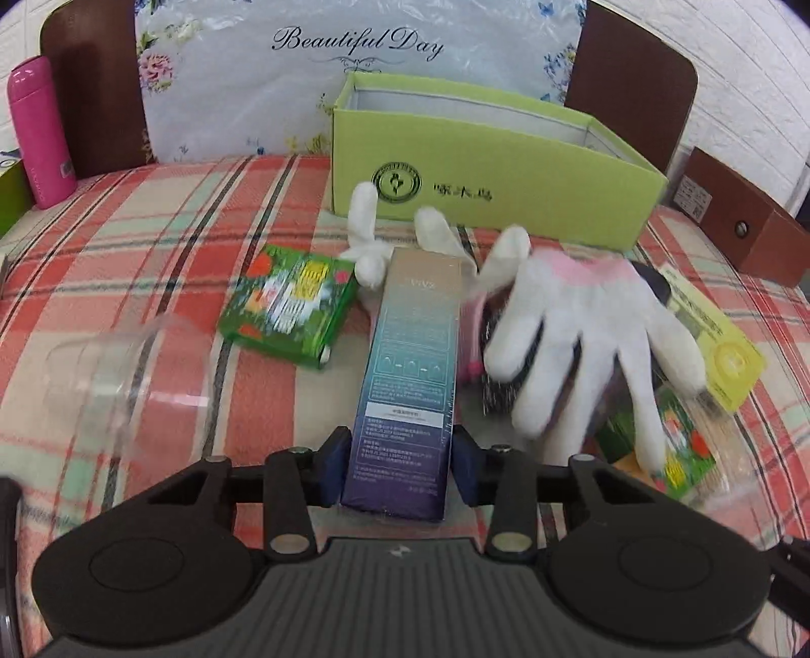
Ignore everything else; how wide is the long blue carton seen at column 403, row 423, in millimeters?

36 millimeters

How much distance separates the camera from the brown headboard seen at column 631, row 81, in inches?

12.5 inches

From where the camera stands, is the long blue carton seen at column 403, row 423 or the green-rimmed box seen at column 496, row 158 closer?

the long blue carton

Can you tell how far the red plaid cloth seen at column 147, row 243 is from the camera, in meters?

0.238 meters

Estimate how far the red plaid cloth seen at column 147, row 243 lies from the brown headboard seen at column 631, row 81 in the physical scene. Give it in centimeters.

55.2 centimeters

